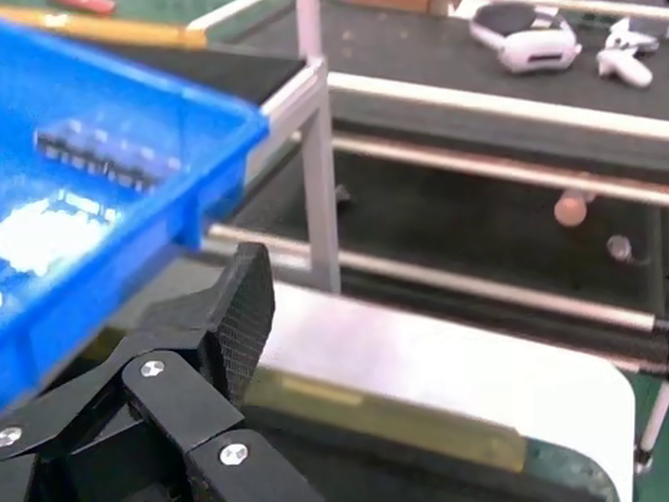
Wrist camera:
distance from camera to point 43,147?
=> Somewhere near 48.4 cm.
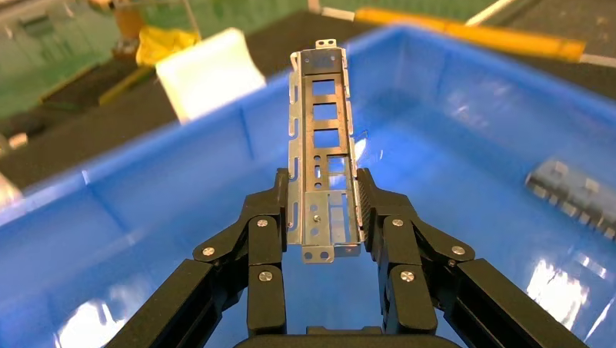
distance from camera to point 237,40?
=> Somewhere near 40.9 cm.
